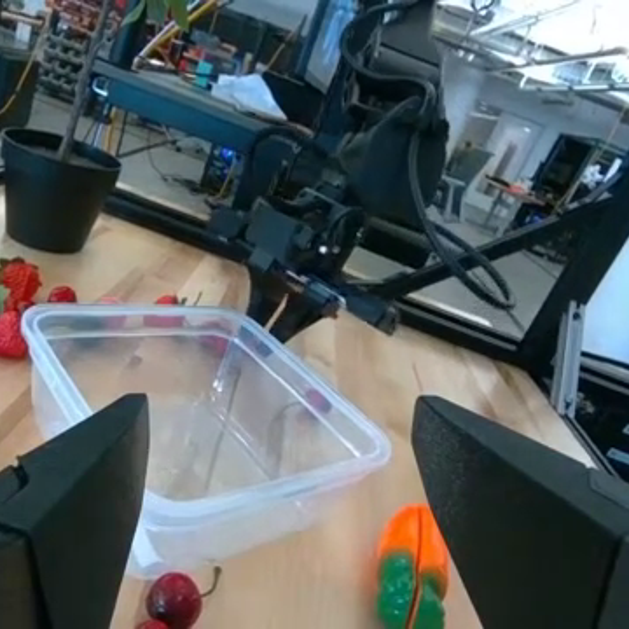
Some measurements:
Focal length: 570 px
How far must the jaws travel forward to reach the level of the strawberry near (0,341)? 25.3 centimetres
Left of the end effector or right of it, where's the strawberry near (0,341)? left
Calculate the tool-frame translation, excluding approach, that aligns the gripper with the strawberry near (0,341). left: 16.6 centimetres; down: 8.8 centimetres
